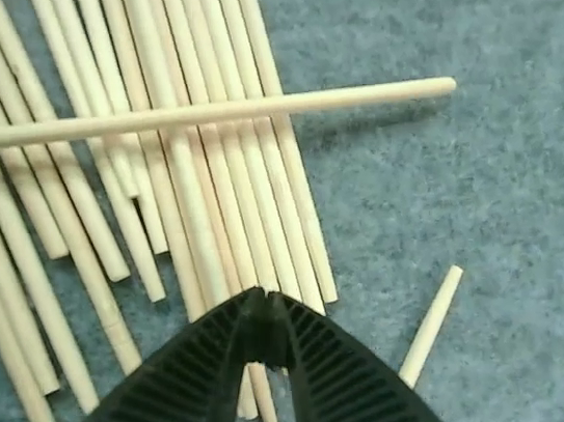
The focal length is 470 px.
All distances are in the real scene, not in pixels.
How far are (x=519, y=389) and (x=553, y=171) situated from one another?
0.07 metres

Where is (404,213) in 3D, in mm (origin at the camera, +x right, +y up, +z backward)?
(41, -1, -154)

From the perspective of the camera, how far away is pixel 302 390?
9.1 cm

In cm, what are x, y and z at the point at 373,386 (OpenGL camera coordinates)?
(1.8, -3.4, -9.1)

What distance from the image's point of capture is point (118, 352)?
5.43 inches

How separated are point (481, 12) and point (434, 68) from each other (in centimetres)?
2.8

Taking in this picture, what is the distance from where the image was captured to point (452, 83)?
15.7 centimetres

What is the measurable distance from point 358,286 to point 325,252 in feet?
0.05

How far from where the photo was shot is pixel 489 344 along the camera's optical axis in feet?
0.49

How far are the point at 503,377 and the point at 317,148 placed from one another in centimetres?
9.7

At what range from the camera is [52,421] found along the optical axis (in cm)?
13.6

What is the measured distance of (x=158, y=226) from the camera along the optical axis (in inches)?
5.62

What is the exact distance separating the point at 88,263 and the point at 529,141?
150mm

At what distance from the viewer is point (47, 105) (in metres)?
0.15

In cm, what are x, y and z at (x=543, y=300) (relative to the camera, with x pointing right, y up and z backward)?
(8.9, -3.0, -15.5)

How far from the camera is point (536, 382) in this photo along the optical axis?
0.15 meters

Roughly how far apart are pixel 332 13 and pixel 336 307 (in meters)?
0.10

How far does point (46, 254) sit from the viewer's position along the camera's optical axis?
14.4 centimetres
